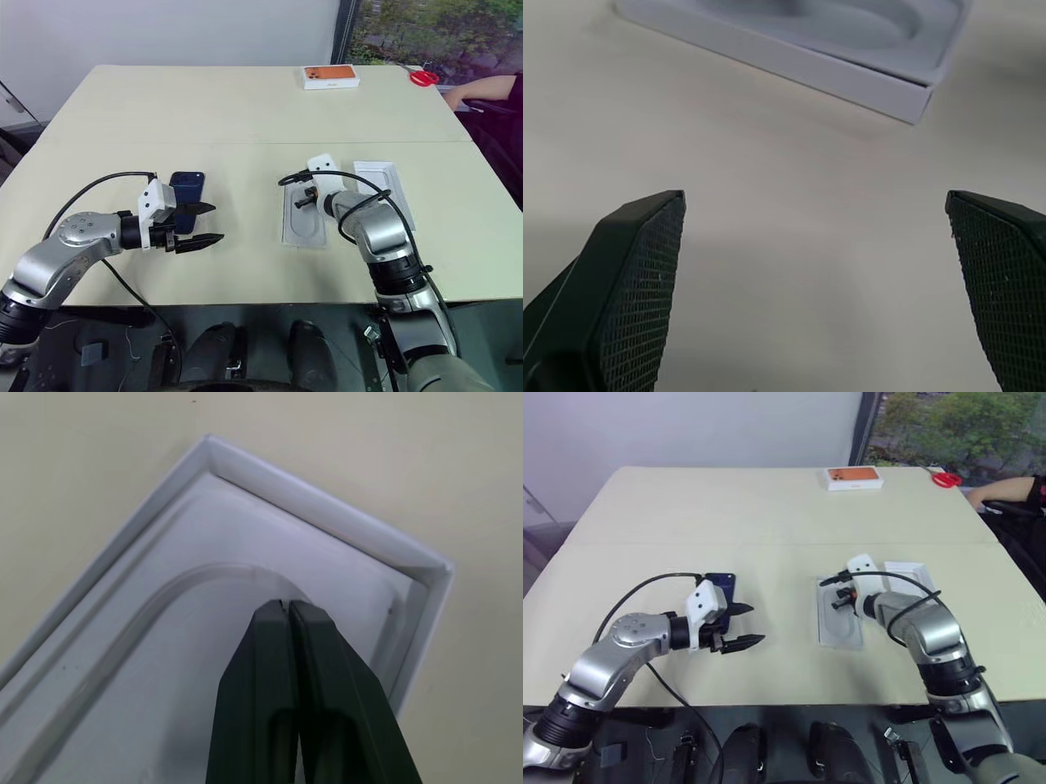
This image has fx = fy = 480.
1. I wonder if pixel (814, 52) is further away from the camera than pixel (1045, 291). (yes/no)
Yes.
2. From where this photo was taken, how far away is pixel (968, 269)?
0.096 meters.
3. what is distance between pixel (814, 52) and the white insert located at (871, 12)
0.064 meters.
